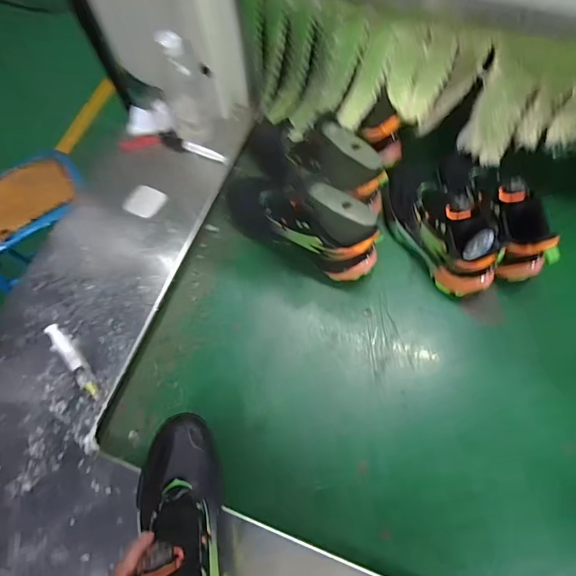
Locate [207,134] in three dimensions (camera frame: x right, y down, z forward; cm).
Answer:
(-14.5, -27.8, 73.8)

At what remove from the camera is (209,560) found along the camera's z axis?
423 mm

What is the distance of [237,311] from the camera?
2.143 ft

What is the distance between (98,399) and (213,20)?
1.886ft

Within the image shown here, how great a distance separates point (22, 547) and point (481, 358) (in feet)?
2.121

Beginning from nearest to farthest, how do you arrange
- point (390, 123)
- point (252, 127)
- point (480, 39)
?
point (480, 39) → point (390, 123) → point (252, 127)

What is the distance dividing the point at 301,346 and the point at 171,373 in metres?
0.199

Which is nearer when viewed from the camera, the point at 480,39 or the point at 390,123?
the point at 480,39

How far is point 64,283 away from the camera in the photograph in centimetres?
63.1

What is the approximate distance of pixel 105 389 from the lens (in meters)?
0.573

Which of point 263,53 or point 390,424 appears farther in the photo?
point 263,53

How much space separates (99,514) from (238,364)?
0.257m

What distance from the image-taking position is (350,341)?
61.6 cm

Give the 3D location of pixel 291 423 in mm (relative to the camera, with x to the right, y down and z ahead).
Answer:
(5, 193, 581)

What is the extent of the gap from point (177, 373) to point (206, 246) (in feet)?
0.720

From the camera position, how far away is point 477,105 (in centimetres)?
59.1

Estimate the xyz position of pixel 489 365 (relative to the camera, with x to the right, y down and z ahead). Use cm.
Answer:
(28.9, 11.1, 58.3)

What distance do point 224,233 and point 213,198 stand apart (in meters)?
0.063

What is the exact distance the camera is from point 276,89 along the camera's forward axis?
68.3cm

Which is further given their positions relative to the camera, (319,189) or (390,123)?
(390,123)

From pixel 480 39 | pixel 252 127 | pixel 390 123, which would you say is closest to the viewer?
pixel 480 39

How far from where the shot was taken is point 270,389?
603 millimetres

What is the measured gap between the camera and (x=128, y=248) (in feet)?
2.154
